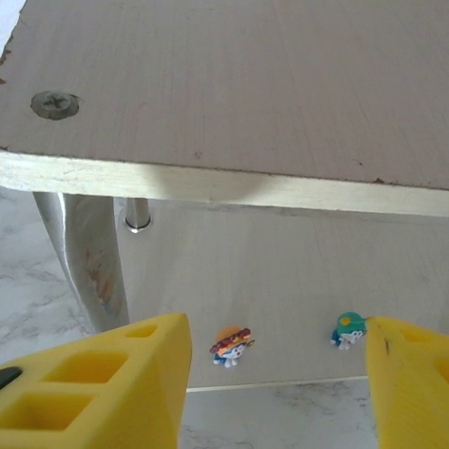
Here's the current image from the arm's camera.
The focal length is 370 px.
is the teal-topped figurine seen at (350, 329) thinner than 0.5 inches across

no

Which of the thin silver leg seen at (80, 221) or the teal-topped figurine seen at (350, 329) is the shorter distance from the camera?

the thin silver leg

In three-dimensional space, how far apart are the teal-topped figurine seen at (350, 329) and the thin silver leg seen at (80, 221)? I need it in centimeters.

approximately 29.0 centimeters

